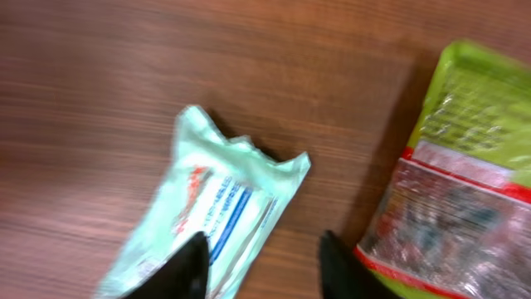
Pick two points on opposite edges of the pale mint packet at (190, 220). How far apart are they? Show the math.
Physical size ≈ 7.7 cm
Edge pixels: (152, 203), (258, 252)
Size in the image = √((258 − 152)² + (252 − 203)²) = 117 px
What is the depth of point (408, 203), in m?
0.165
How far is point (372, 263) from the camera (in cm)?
17.2
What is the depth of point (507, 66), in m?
0.151
